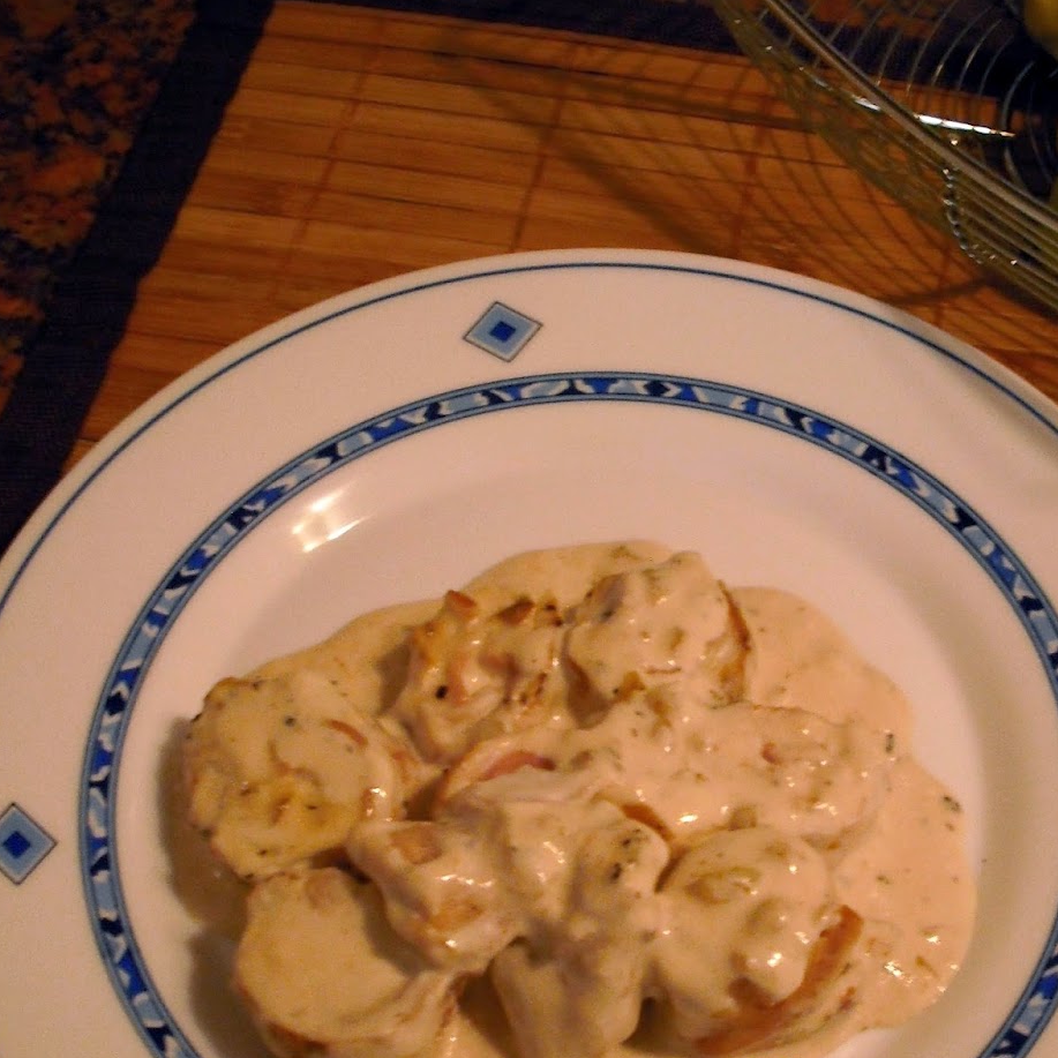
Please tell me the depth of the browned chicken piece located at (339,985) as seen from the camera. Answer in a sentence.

The camera is separated from the browned chicken piece located at (339,985) by 46.2 centimeters.

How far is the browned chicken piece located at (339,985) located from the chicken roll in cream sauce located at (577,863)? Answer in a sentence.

The browned chicken piece located at (339,985) and the chicken roll in cream sauce located at (577,863) are 5.2 centimeters apart.

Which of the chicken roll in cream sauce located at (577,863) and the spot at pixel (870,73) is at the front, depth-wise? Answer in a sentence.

Of the chicken roll in cream sauce located at (577,863) and the spot at pixel (870,73), the one in front from the camera's view is the chicken roll in cream sauce located at (577,863).

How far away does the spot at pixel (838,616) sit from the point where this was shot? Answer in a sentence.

In camera coordinates, the spot at pixel (838,616) has a depth of 52.7 centimeters.

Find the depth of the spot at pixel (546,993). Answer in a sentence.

The distance from the camera to the spot at pixel (546,993) is 46.3 centimeters.

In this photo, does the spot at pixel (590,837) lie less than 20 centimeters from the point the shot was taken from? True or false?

false

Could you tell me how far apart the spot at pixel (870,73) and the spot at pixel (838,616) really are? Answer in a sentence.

As the crow flies, the spot at pixel (870,73) to the spot at pixel (838,616) is 16.9 centimeters.

